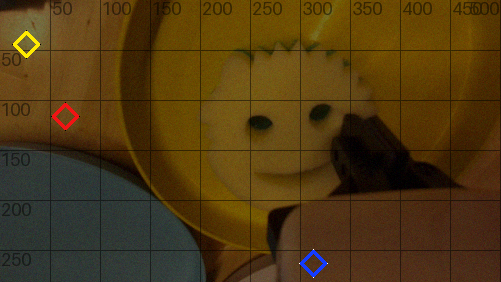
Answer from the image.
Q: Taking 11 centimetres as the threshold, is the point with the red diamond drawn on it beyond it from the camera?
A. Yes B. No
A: A. Yes
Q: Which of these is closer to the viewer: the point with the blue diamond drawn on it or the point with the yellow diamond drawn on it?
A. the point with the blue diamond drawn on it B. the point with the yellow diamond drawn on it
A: A. the point with the blue diamond drawn on it
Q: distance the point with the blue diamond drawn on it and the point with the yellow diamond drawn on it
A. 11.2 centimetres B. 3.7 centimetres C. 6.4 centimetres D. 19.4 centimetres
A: D. 19.4 centimetres
